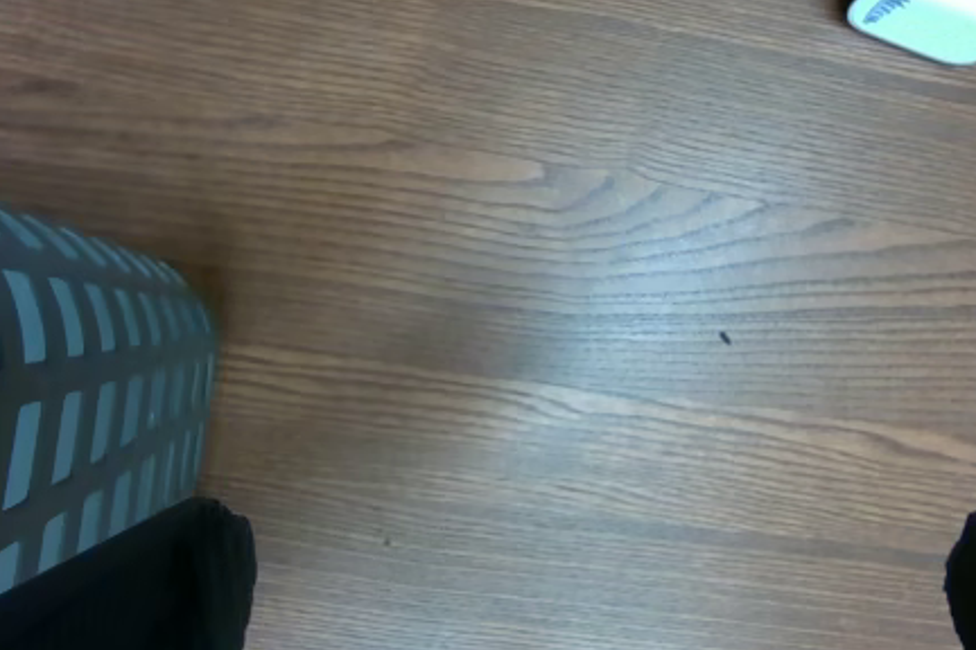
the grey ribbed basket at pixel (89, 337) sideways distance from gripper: Left 15.2 cm
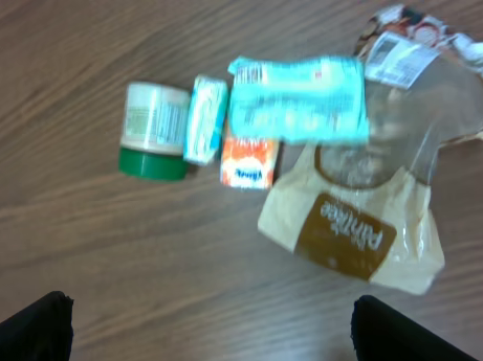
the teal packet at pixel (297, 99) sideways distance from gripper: Right 6.3 cm
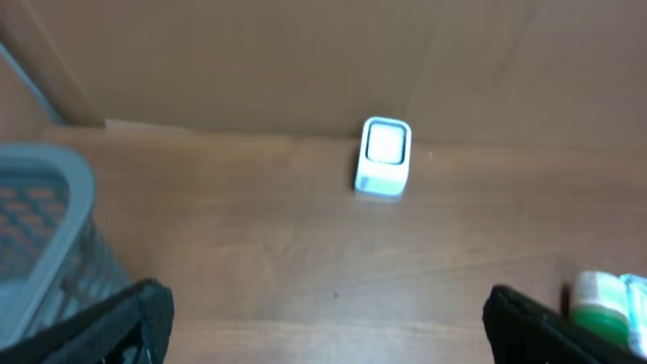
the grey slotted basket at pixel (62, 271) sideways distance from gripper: Left 19.3 cm
